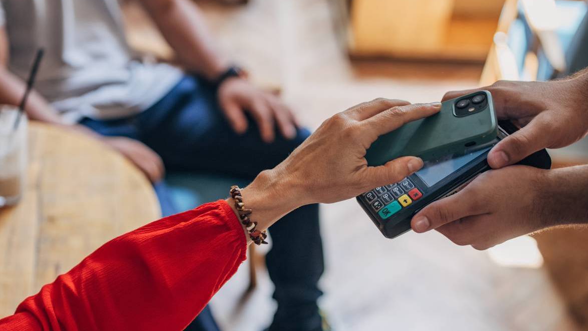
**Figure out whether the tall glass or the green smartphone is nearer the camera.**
the green smartphone

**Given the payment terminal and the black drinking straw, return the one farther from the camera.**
the black drinking straw

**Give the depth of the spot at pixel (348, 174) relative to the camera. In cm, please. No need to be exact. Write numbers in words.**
ninety-five centimetres

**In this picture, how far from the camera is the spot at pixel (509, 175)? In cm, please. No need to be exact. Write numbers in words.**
ninety-four centimetres

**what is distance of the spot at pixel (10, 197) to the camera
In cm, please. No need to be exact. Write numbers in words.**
one hundred twenty-five centimetres

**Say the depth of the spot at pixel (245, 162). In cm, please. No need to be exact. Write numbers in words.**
one hundred fifty centimetres

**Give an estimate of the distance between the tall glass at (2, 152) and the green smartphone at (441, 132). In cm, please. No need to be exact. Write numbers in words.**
fifty-four centimetres

